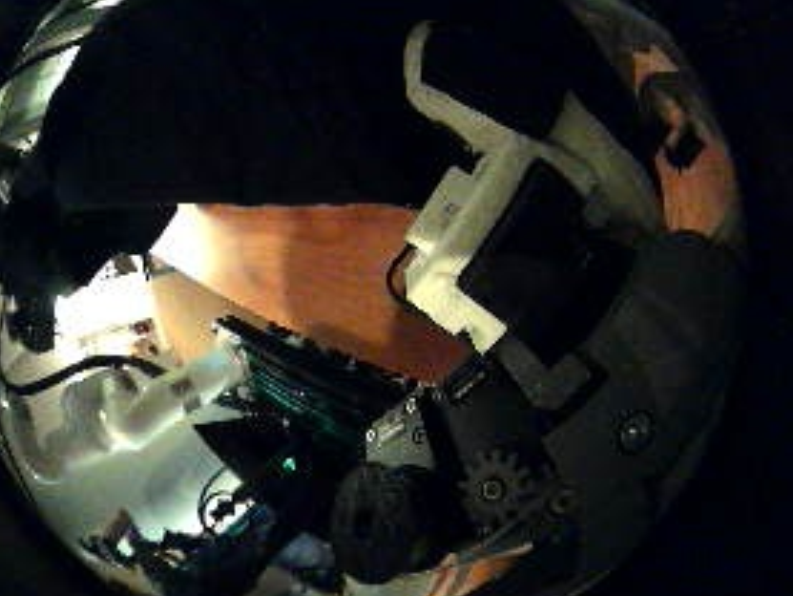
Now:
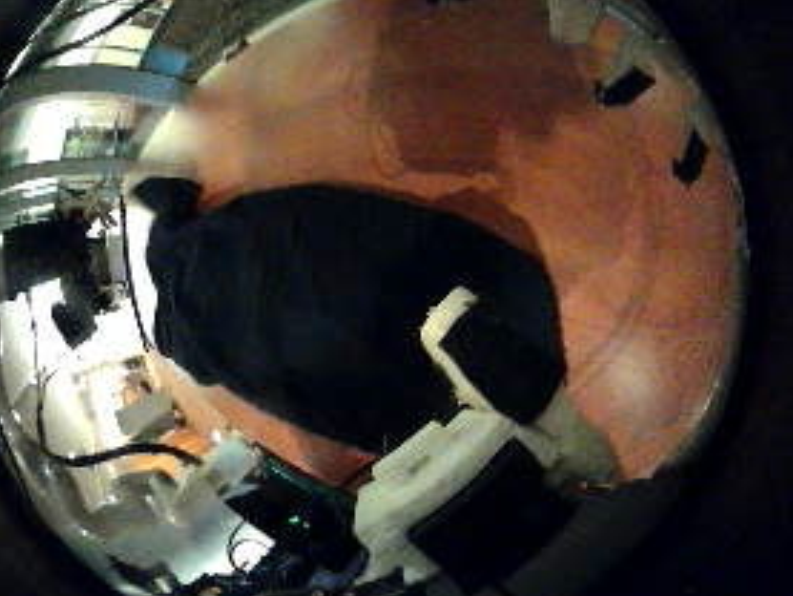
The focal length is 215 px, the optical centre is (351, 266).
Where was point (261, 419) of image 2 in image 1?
[245, 247]
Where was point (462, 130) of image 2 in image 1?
out of view
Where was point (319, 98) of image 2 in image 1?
out of view
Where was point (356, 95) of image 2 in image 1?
out of view
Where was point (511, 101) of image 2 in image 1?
out of view
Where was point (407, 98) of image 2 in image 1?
out of view
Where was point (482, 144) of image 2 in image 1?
out of view
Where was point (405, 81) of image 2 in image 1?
out of view
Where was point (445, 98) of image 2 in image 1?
out of view
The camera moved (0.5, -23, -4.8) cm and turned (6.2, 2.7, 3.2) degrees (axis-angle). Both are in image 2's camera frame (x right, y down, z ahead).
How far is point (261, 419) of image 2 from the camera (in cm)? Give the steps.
Match in image 1: (245, 247)
Lens distortion: too large to triangulate
Depth by eye ≈ 27.7 cm
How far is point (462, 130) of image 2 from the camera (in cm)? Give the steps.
Match in image 1: out of view, so can't triangulate
Depth by eye ≈ 11.1 cm
